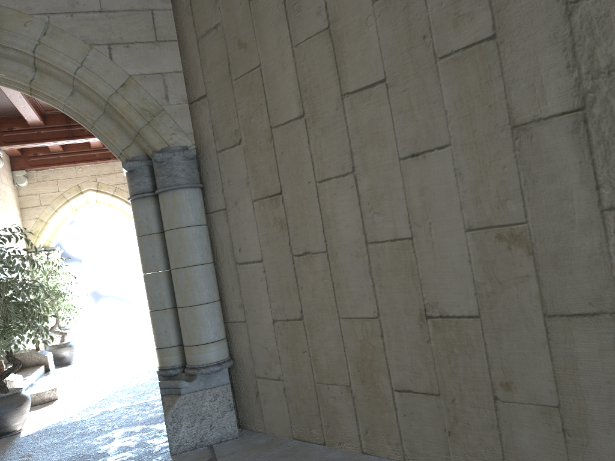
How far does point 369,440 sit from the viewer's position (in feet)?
8.48

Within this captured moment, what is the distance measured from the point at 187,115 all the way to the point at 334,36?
1.13m

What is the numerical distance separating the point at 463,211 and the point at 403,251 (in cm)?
33

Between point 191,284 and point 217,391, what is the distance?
2.13 ft

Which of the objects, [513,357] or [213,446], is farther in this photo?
[213,446]

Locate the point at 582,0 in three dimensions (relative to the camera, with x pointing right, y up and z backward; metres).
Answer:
(0.88, 0.82, -1.70)

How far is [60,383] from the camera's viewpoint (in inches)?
213

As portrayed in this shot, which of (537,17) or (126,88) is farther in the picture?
(126,88)

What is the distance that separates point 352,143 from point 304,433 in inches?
62.3

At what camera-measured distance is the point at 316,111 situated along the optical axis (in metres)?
2.56

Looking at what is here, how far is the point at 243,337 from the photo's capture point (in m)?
3.19

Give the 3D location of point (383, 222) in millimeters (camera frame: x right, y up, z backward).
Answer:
(337, 146, -2363)

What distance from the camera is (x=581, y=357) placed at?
184 centimetres

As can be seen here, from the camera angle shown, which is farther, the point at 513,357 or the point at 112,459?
the point at 112,459

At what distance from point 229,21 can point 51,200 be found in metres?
6.44

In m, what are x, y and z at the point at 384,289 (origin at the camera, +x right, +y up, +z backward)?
(0.35, -0.16, -2.40)

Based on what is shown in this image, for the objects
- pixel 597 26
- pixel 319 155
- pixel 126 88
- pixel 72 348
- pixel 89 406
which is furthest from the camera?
pixel 72 348

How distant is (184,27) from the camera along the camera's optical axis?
3.22 m

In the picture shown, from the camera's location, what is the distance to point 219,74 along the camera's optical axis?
9.97 feet

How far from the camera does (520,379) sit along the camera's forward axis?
201 cm

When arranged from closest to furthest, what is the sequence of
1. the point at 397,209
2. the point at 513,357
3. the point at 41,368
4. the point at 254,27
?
the point at 513,357 → the point at 397,209 → the point at 254,27 → the point at 41,368

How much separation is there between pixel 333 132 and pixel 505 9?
2.94 feet

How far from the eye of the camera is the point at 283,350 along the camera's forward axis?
2.95 m
